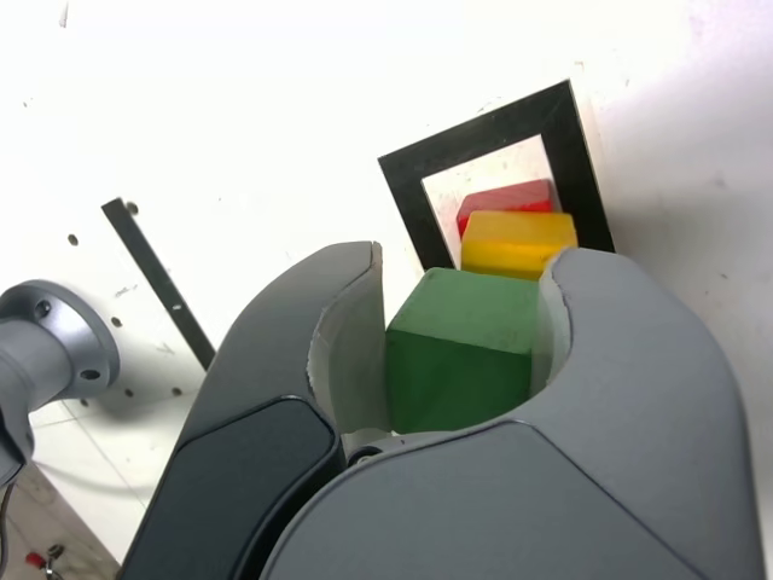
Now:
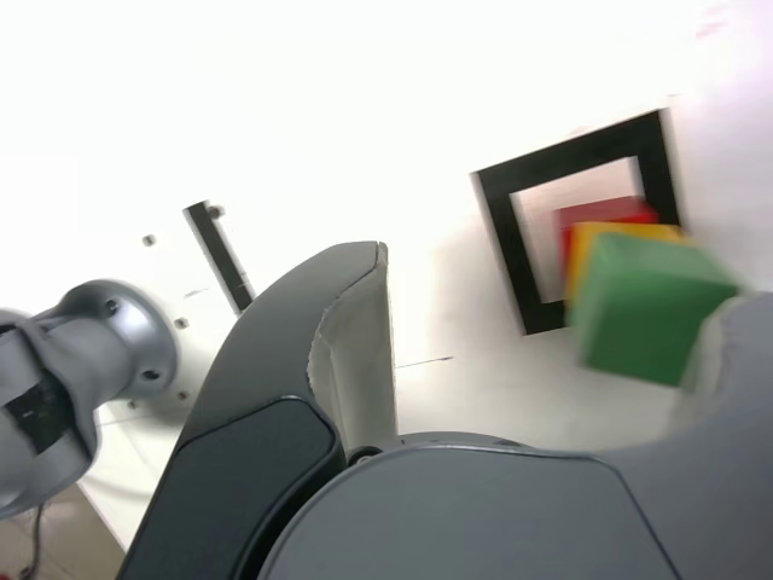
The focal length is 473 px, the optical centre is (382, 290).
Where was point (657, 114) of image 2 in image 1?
[567, 84]
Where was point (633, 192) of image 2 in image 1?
[543, 175]
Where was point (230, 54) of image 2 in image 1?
[120, 42]
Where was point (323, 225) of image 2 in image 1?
[236, 219]
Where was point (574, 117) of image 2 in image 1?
[477, 94]
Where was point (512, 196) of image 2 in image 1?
[423, 182]
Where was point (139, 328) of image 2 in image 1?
[75, 328]
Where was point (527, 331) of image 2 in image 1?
hidden
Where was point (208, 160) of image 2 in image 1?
[116, 155]
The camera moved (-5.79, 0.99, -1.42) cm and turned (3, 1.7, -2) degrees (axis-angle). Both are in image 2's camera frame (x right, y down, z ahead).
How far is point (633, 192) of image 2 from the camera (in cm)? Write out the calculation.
Match in image 1: (543, 175)
Lens distortion: small
Without the rotation = (543, 175) rotated by (-3, -1.7, 2) degrees = (529, 207)
Shift in x = 529 - 633 = -104 px
Pixels from centre = 529 - 382 = 147 px
Depth = (focal length × move right - pixels from centre × move ahead) / shift = (473 × (-5.79) - 147 × (-1.42)) / (-104) = (-2738.67 - (-208.74)) / (-104) = -2529.93 / (-104) = 24.3 cm
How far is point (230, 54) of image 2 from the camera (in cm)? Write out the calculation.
Match in image 1: (120, 42)
Lens distortion: small
Without the rotation = (120, 42) rotated by (-3, -1.7, 2) degrees = (117, 60)
Shift in x = 117 - 230 = -113 px
Pixels from centre = 117 - 382 = -265 px
Depth = (focal length × move right - pixels from centre × move ahead) / shift = (473 × (-5.79) - (-265) × (-1.42)) / (-113) = (-2738.67 - 376.3) / (-113) = -3114.97 / (-113) = 27.6 cm
